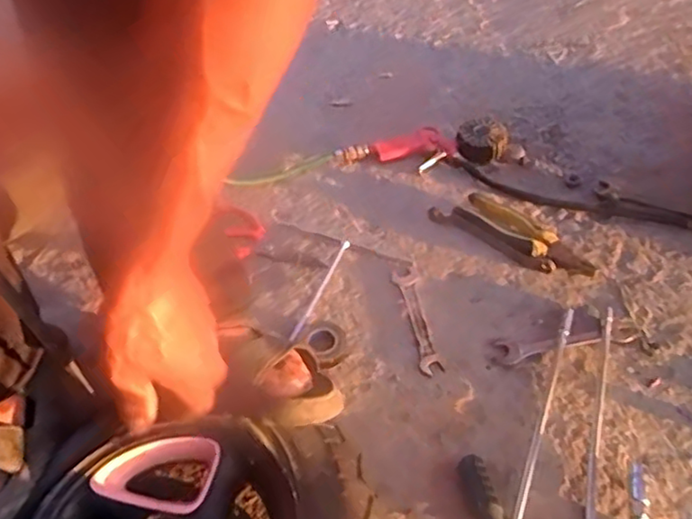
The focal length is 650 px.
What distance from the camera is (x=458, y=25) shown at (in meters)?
1.273

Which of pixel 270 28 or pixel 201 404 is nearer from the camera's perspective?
pixel 270 28

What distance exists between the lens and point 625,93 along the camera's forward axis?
42.00 inches

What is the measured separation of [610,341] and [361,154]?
1.441 ft

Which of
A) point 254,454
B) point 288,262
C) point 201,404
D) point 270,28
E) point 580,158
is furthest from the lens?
point 580,158

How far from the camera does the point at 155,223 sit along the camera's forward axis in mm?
386

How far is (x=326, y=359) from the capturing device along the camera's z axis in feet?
2.311

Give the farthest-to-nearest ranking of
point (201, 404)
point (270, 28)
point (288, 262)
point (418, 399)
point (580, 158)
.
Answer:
point (580, 158)
point (288, 262)
point (418, 399)
point (201, 404)
point (270, 28)

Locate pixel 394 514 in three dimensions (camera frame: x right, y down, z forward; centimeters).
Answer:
(4.4, 23.4, 59.3)

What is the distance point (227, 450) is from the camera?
0.566m

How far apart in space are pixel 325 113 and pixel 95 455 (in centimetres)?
69.5

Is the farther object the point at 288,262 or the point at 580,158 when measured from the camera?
the point at 580,158

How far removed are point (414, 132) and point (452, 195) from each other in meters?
0.143

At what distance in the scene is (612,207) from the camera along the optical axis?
2.891 ft

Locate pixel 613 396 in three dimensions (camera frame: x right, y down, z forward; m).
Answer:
(0.278, 0.143, 0.674)

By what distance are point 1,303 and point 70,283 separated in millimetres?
199

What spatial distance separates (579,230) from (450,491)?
41.2 cm

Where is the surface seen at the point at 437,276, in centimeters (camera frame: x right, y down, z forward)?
(11.4, 2.1, 80.9)

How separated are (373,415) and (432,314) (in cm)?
15.3

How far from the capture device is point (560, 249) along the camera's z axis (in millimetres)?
813

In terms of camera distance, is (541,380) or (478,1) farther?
(478,1)

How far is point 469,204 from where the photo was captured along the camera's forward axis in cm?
88.8

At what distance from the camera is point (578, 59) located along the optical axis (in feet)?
3.810
